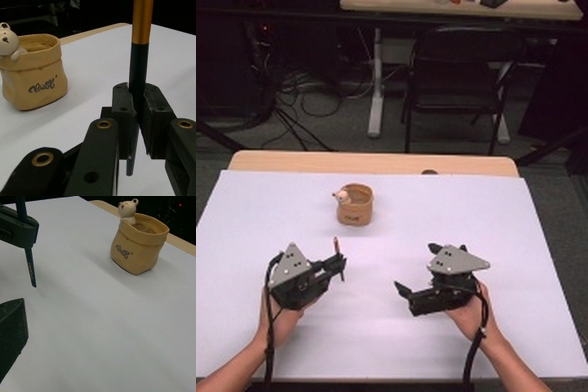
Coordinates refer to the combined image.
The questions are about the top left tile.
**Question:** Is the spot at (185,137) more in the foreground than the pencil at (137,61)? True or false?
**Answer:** True

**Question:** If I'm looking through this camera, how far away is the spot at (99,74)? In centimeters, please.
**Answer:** 31.7 centimeters

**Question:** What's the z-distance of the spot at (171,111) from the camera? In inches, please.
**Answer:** 3.0 inches

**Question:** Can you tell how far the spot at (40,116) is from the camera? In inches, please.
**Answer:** 9.4 inches

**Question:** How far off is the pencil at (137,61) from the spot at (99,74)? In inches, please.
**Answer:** 9.2 inches

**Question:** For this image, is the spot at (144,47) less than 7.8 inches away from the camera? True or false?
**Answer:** True

